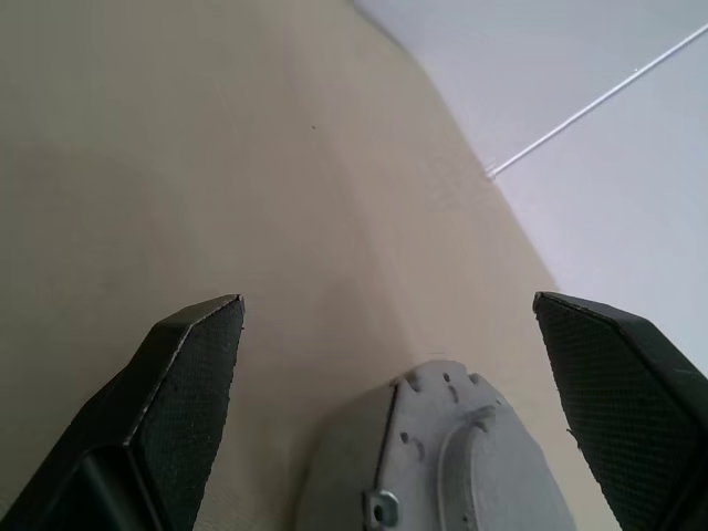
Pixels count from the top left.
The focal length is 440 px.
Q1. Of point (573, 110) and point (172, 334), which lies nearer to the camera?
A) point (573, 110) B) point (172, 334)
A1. B

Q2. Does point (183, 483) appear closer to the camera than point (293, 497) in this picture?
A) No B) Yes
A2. B

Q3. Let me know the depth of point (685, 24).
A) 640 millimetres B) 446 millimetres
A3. B

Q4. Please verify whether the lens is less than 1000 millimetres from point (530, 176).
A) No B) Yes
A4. B

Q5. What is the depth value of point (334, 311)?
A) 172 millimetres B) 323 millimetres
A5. A

